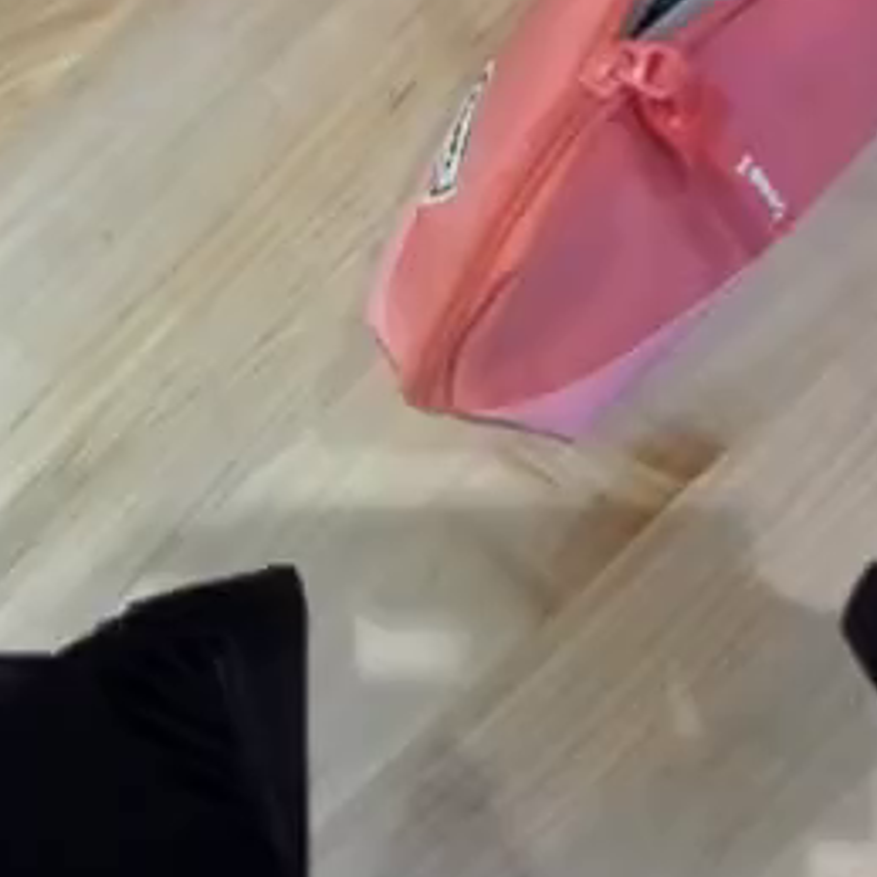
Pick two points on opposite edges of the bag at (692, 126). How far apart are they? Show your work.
True size ≈ 8.7 cm
Edge pixels: (530, 13), (808, 206)
Size in pixels = √((808 - 530)² + (206 - 13)²) = 338 px
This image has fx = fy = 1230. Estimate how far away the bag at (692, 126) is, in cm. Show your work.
Distance from the camera = focal length · true size / size in pixels = 1230 · 8.7 / 338 = 31.7 cm
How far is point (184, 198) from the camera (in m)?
0.387
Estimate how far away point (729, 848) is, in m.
0.348
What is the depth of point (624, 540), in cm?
36.0
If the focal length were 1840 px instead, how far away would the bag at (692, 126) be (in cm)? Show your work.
Distance from the camera = focal length · true size / size in pixels = 1840 · 8.7 / 338 = 47.4 cm
